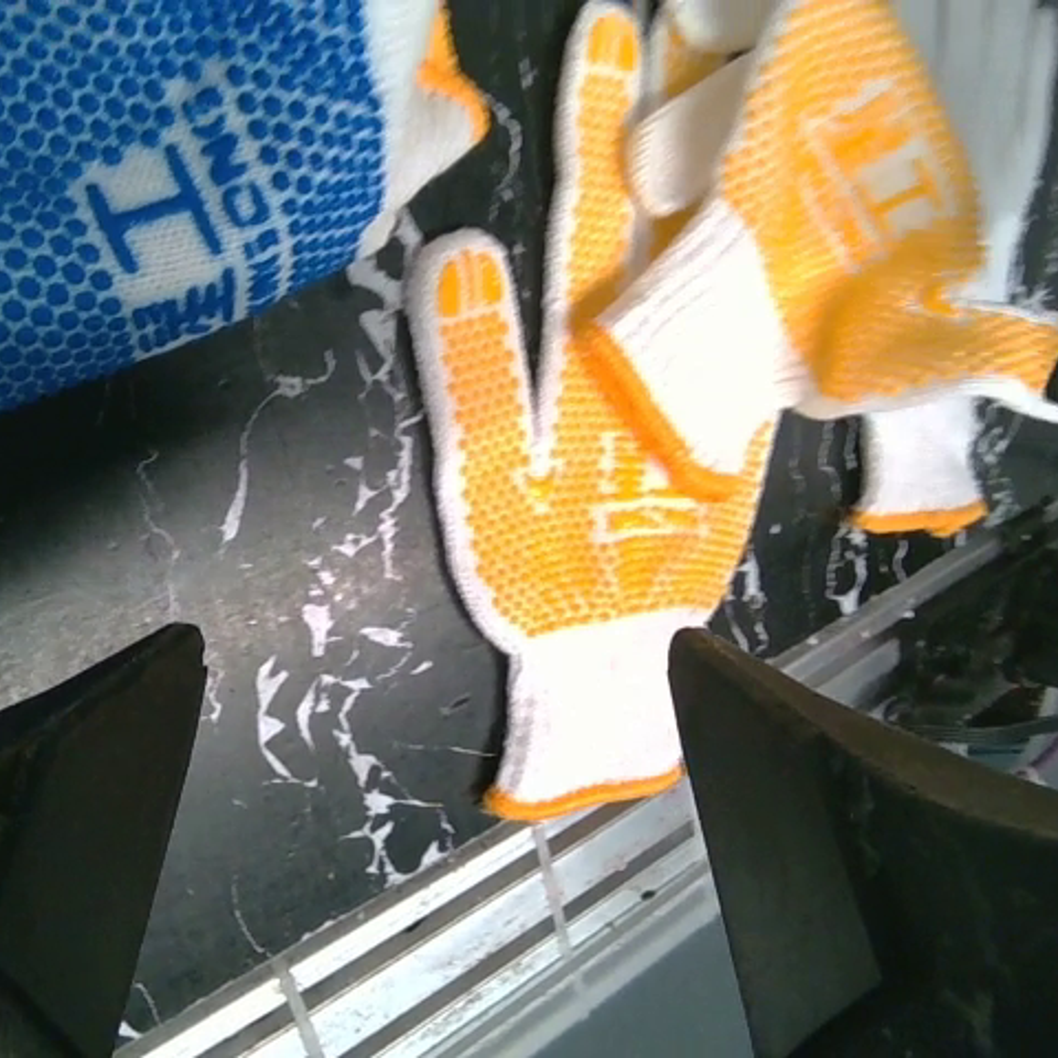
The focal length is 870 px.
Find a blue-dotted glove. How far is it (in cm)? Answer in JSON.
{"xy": [18, 197], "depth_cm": 13.2}
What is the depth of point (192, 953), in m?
0.220
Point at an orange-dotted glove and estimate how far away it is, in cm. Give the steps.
Pixel: (816, 296)
Endpoints: (626, 417), (968, 165)
Apparent size = sqrt((968 - 626)^2 + (417 - 165)^2) = 425 px
Real size: about 11.7 cm
Distance = focal length * real size / apparent size = 870 * 11.7 / 425 = 24.0 cm
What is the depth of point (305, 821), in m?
0.230
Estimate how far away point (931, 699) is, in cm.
38.8
